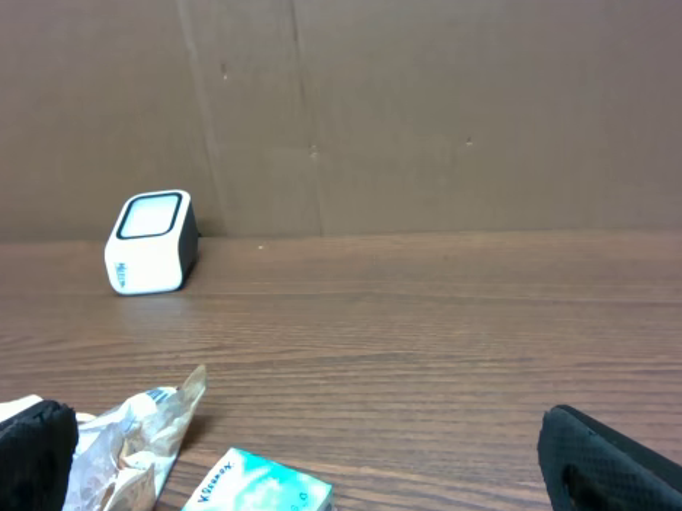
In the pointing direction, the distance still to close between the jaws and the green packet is 0.114 metres.
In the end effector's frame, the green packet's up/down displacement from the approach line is 0.159 metres down.
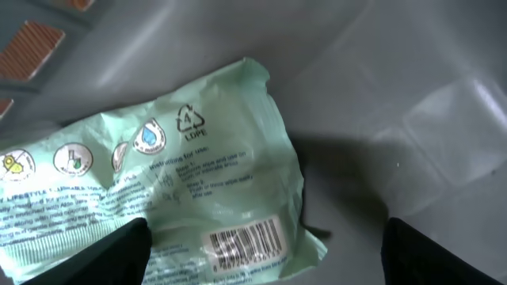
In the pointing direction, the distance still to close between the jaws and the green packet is 0.008 metres.
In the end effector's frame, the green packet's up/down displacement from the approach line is 0.027 metres up.
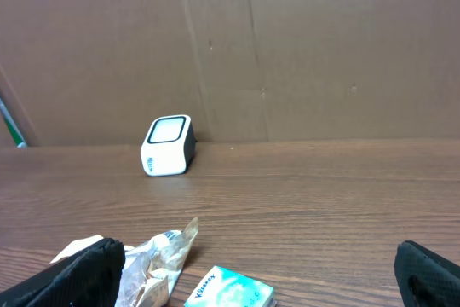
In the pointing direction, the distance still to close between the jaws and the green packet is 0.114 metres.
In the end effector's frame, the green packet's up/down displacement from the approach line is 0.159 metres down.
